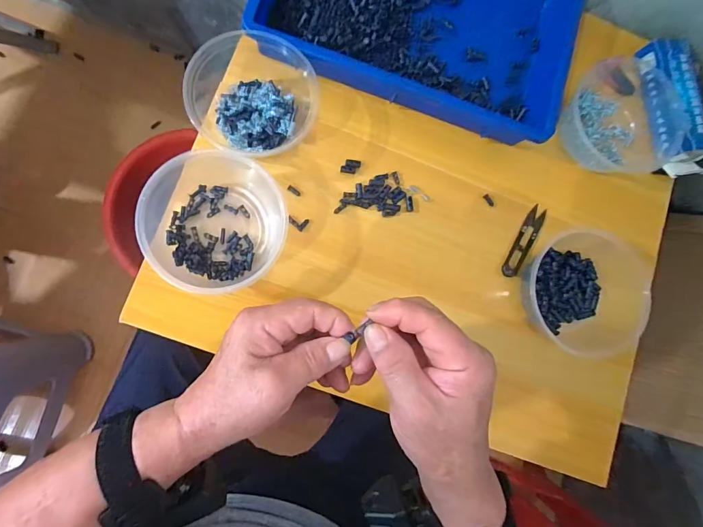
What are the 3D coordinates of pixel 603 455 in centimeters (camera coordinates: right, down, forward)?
(29.5, 22.6, 49.0)

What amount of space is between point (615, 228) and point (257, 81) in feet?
1.605

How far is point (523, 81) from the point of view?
1.700 ft

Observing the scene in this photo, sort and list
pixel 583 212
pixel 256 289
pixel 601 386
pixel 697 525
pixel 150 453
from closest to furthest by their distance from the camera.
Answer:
1. pixel 150 453
2. pixel 256 289
3. pixel 601 386
4. pixel 583 212
5. pixel 697 525

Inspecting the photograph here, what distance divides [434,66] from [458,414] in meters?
0.425

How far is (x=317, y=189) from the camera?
0.466m

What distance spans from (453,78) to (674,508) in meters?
0.868

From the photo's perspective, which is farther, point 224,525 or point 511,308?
point 511,308

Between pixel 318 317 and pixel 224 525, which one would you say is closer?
pixel 318 317

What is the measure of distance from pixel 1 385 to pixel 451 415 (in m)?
0.753

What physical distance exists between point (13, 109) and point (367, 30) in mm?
916

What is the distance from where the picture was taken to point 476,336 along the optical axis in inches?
19.85

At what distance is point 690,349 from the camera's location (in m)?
0.786

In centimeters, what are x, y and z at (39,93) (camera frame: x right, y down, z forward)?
(-75.4, -41.0, 90.4)

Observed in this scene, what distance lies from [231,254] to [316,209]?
4.34 inches

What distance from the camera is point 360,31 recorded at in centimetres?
48.0

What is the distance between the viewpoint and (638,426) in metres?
0.867

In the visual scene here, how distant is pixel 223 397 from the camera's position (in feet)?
0.779

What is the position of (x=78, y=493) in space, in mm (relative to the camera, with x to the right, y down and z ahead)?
(-160, 135, 221)

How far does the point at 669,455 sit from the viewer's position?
31.55 inches

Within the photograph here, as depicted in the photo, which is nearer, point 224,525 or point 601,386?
point 224,525

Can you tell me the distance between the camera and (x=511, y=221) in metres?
0.504

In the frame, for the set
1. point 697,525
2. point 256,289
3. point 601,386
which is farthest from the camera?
point 697,525
